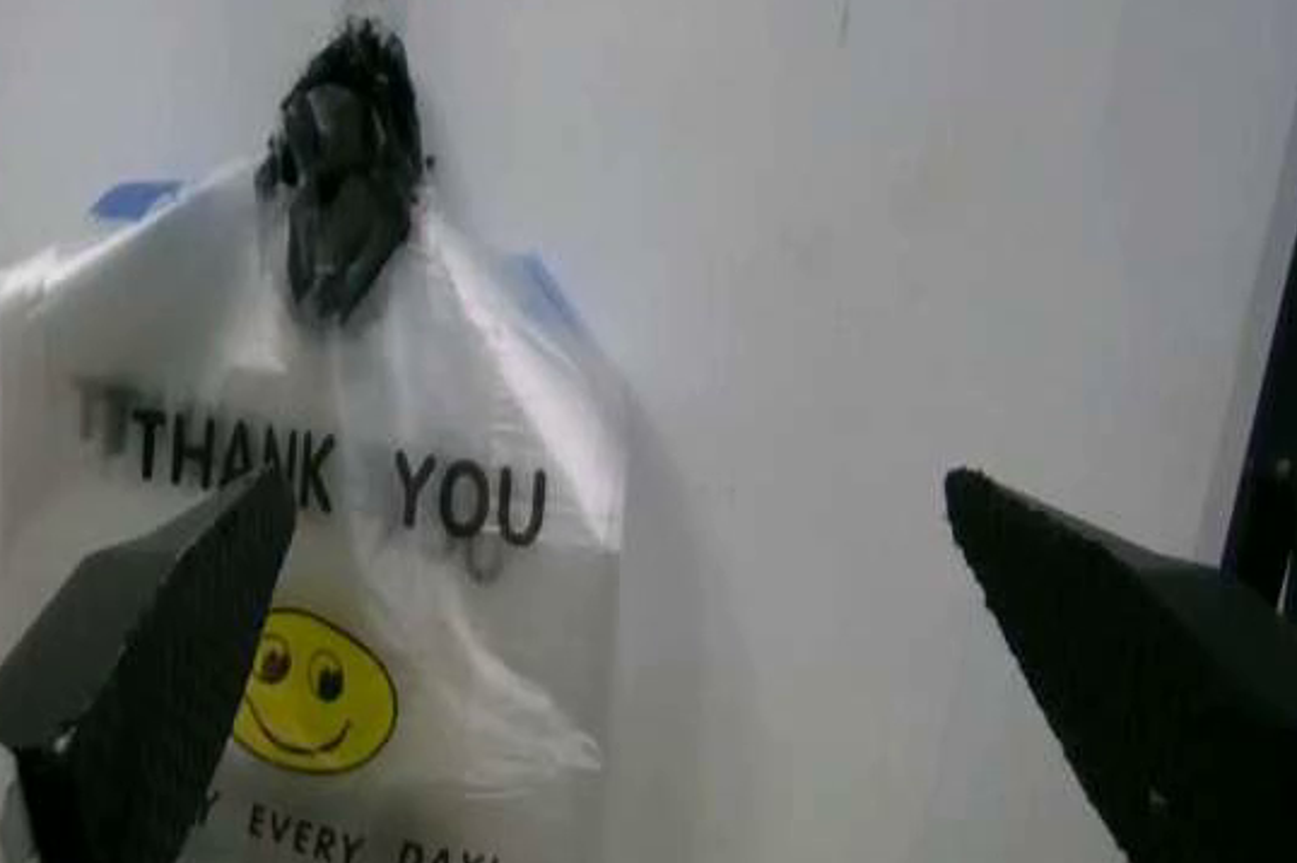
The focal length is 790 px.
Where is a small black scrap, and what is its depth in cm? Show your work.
Pixel: (345, 153)
Edges: (267, 143), (413, 195)
Apparent size = √((413 - 267)² + (195 - 143)²) = 155 px
True size ≈ 7.8 cm
Depth = focal length × true size / apparent size = 790 × 7.8 / 155 = 39.8 cm
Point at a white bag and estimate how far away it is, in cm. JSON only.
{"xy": [394, 835], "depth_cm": 41.2}
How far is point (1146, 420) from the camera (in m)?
0.438
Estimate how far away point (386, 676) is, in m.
0.407
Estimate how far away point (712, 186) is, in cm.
43.6
